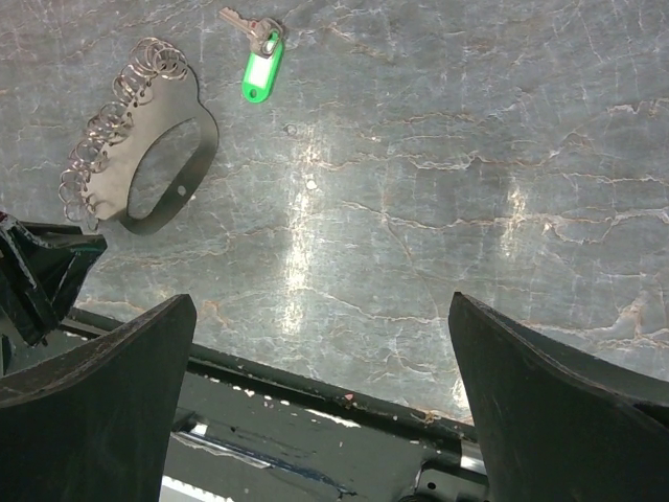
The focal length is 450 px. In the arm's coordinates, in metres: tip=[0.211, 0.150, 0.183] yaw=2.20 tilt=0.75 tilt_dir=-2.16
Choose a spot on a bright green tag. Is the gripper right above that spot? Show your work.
Bright green tag: at (261, 68)
Spot straight below the gripper: (399, 232)
Gap right in the picture ≈ -0.095 m
Gap up in the picture ≈ 0.112 m
Picture right, in the arm's axes = (cos(yaw), sin(yaw)) = (cos(2.20), sin(2.20)) = (-0.589, 0.808)
Picture up, in the arm's axes = (-sin(yaw), cos(yaw)) = (-0.808, -0.589)
Move = gap right * picture right + gap up * picture up = -0.095 * (-0.589, 0.808) + 0.112 * (-0.808, -0.589) = (-0.035, -0.143) m
Target = tip + move = (0.211, 0.150) + (-0.035, -0.143) = (0.176, 0.007) m
Distance to move = sqrt((-0.035)^2 + (-0.143)^2) = 0.147 m
Lined up (within 0.02 m)? 0.147 >= 0.02, so no
